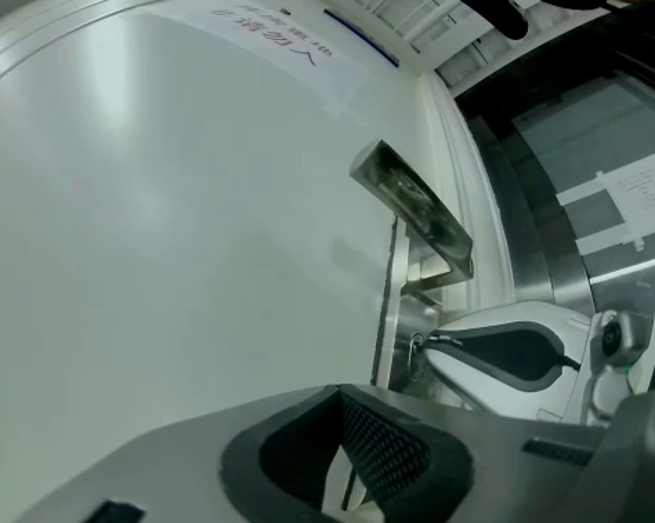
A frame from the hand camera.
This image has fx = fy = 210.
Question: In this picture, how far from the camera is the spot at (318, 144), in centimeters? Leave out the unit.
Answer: 18.3

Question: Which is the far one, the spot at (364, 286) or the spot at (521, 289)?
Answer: spot at (521, 289)

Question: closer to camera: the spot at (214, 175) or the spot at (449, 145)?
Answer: spot at (214, 175)

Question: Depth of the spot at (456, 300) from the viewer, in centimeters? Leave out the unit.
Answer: 19.3

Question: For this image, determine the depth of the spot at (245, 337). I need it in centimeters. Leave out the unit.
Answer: 10.3

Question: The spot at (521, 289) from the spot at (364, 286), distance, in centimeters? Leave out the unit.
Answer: 45.3

